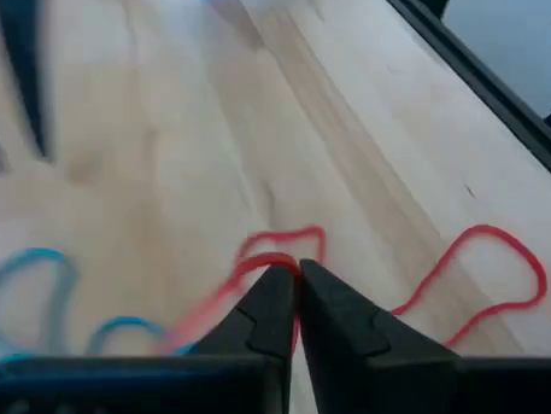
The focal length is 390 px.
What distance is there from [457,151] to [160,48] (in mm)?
195

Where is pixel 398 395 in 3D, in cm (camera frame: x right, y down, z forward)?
(1.5, 2.2, 4.7)

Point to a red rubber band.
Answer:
(275,248)

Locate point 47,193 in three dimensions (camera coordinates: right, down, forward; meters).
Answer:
(-0.116, -0.007, 0.193)

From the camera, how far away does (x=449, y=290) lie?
163 millimetres

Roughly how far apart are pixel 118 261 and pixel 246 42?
0.552ft

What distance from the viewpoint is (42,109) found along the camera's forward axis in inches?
5.21

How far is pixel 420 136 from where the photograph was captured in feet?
0.691

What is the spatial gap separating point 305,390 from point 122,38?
0.251 metres

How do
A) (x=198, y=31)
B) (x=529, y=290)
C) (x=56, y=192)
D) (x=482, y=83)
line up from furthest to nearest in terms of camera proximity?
(x=198, y=31) > (x=482, y=83) > (x=56, y=192) > (x=529, y=290)

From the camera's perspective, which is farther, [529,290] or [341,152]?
[341,152]

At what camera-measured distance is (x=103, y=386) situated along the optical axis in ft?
0.112

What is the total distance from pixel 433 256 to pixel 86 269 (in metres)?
0.153

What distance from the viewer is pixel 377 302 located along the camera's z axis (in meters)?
0.161

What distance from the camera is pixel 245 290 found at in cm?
16.4

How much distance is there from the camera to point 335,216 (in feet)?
0.602

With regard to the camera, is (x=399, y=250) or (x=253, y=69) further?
(x=253, y=69)

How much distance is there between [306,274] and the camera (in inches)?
3.72
